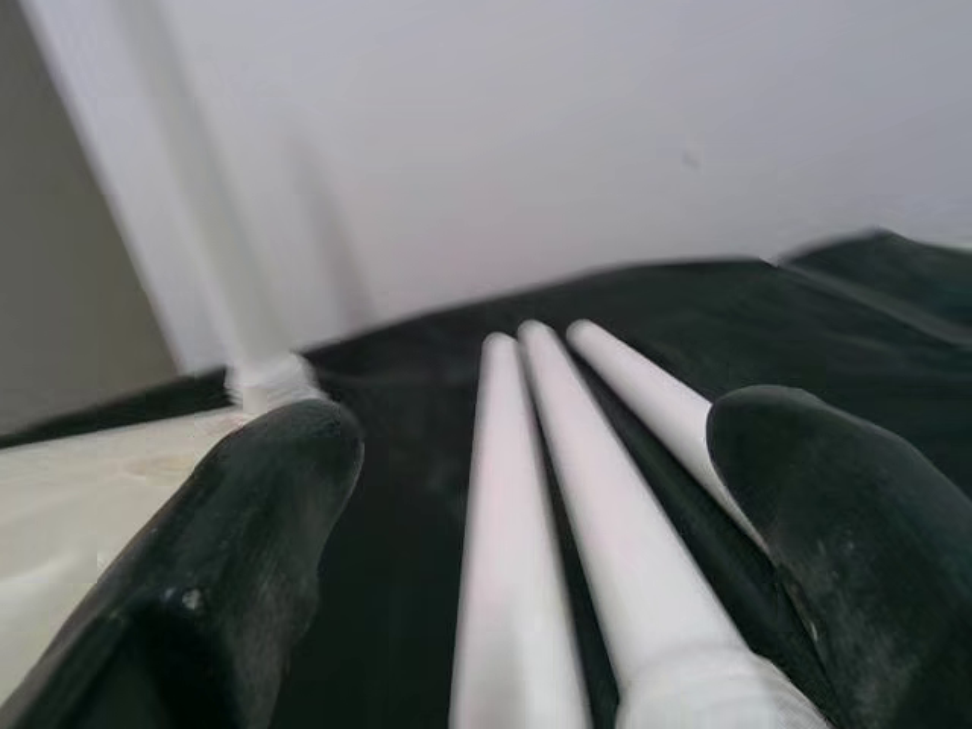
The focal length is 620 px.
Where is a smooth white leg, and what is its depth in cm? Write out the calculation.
Position in the image: (673, 410)
Edges: (662, 443), (708, 401)
Apparent size = sqrt((708 - 662)^2 + (443 - 401)^2) = 62 px
Actual size ≈ 3.2 cm
Depth = focal length * actual size / apparent size = 620 * 3.2 / 62 = 32.0 cm
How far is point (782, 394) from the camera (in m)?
0.091
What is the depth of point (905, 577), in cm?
6.2
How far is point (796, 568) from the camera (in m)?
0.079
